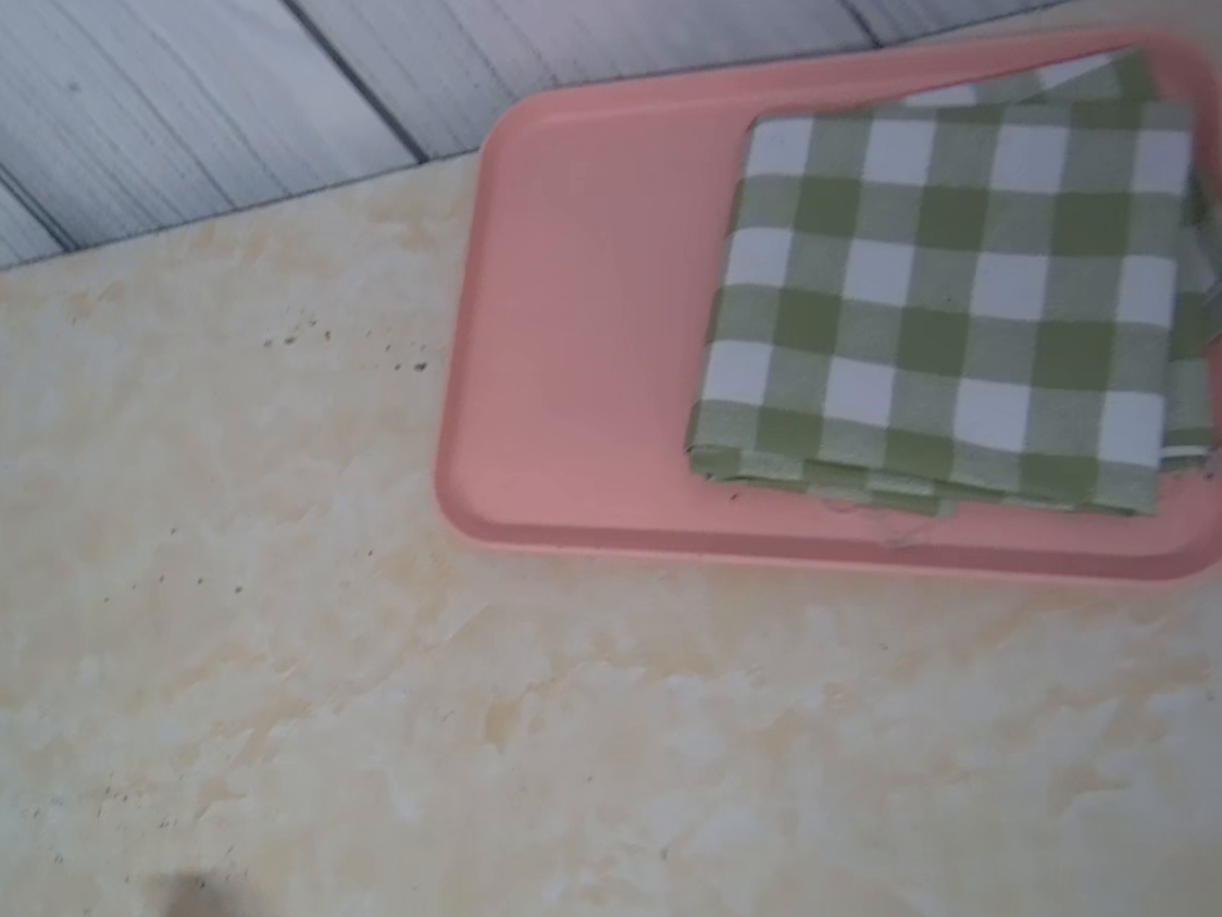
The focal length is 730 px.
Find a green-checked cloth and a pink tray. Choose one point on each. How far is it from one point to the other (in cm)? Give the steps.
Green-checked cloth: pixel (950, 261), depth ≈ 28.6 cm
Pink tray: pixel (610, 166), depth ≈ 34.6 cm
Offset in the image plane ≈ 14.2 cm
Depth offset = 34.6 - 28.6 = 6.0 cm
Distance = √(offset in the image plane² + depth offset²) = √(14.2² + 6.0²) = 15.4 cm
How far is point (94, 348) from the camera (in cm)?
41.9
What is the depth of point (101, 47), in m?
0.344
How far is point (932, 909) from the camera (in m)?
0.260
